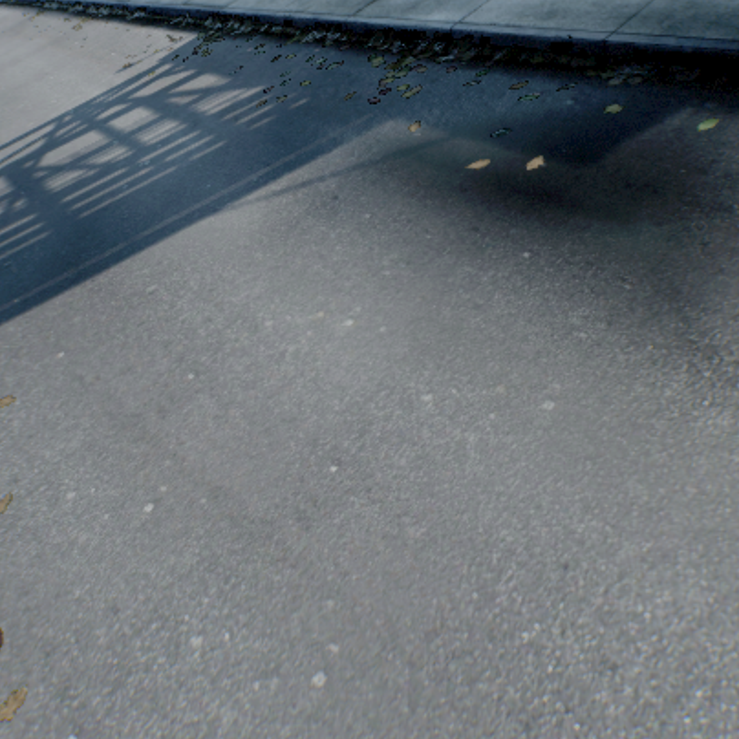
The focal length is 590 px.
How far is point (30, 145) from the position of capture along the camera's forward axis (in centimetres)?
847

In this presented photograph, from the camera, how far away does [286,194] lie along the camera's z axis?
533cm

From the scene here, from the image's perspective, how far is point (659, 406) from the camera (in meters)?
3.06

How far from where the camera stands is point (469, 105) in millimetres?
5391

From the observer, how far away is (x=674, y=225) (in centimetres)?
375

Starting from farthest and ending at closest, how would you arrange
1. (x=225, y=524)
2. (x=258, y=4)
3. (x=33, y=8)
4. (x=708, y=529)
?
(x=33, y=8) > (x=258, y=4) > (x=225, y=524) > (x=708, y=529)

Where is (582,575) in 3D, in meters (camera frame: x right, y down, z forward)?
(0.89, 0.85, 2.71)

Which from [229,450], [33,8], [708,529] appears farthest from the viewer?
[33,8]

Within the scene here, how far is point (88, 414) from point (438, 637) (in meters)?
2.88

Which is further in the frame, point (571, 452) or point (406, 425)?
point (406, 425)

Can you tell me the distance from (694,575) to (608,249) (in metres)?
1.99

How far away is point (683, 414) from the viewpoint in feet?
9.87

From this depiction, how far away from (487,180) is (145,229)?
3.42 meters

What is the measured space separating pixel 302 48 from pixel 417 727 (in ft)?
26.0

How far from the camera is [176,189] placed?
239 inches

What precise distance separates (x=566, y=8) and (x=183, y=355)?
5118 mm

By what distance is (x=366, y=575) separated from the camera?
2966mm

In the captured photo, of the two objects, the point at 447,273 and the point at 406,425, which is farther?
the point at 447,273

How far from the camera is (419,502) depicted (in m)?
3.11

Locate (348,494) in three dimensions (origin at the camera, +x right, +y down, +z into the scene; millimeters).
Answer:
(-123, 642, 3249)

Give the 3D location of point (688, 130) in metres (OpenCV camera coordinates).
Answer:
(2.35, -1.78, 4.27)

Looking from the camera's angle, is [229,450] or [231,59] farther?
[231,59]

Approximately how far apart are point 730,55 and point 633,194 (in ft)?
5.39
